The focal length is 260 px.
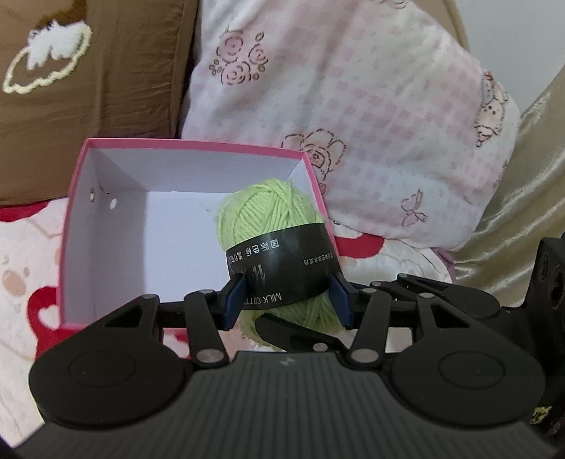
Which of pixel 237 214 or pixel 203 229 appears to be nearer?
pixel 237 214

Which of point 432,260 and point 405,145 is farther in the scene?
point 432,260

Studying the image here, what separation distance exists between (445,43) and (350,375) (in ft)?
1.395

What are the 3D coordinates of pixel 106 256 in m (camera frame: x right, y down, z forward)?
(-0.227, 0.049, 0.275)

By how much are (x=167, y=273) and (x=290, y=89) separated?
274 millimetres

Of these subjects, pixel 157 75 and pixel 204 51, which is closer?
pixel 157 75

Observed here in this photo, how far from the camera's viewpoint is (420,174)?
400 millimetres

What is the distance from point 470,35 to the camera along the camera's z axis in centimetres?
29.8

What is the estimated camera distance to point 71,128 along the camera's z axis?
21.9 centimetres

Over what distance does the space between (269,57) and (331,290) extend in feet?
0.844

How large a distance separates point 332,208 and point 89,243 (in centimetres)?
36.2

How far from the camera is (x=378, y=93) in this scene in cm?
30.9

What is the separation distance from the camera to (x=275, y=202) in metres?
0.141

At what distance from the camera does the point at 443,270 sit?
488mm

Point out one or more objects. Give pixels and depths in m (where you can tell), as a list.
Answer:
- black paper band (274, 244)
- brown pillow (88, 88): 0.206 m
- pink checked pillow (371, 117): 0.332 m

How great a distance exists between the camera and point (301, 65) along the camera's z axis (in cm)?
27.4

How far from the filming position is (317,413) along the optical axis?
4.3cm

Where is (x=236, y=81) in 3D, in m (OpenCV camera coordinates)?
(-0.057, -0.159, 0.275)
